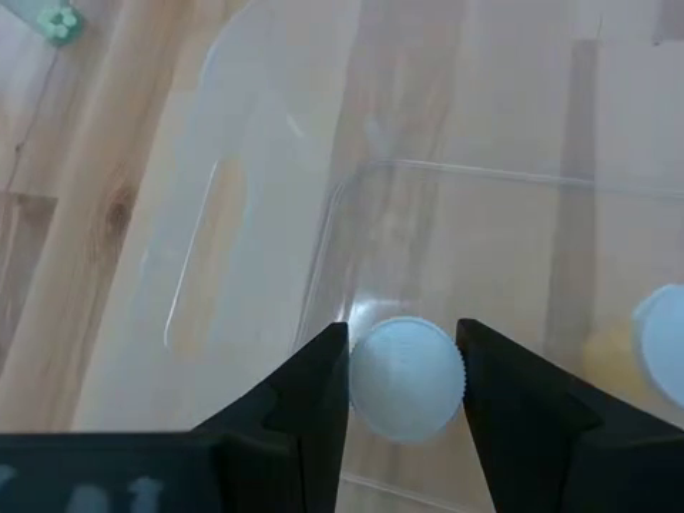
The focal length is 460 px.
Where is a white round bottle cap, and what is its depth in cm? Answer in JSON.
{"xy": [406, 371], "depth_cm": 9.8}
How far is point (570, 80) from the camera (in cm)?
17.8
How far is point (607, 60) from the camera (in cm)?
17.6
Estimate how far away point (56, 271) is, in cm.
21.1
